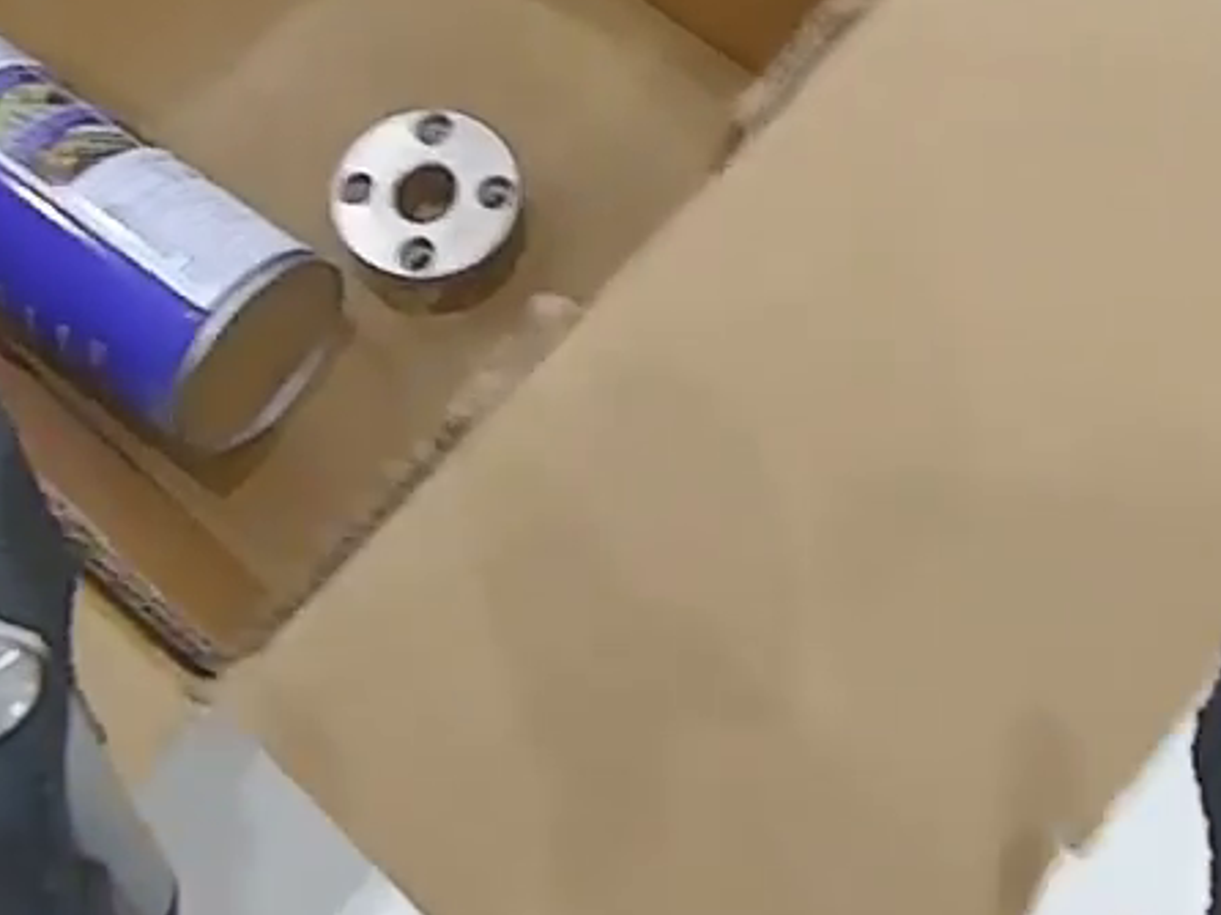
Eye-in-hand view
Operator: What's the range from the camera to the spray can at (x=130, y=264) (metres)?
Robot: 0.343 m
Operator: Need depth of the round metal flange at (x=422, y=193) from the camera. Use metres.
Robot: 0.409 m
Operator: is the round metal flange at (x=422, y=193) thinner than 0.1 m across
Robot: Yes
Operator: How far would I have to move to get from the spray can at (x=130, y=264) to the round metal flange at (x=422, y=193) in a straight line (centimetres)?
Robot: 9.5 cm
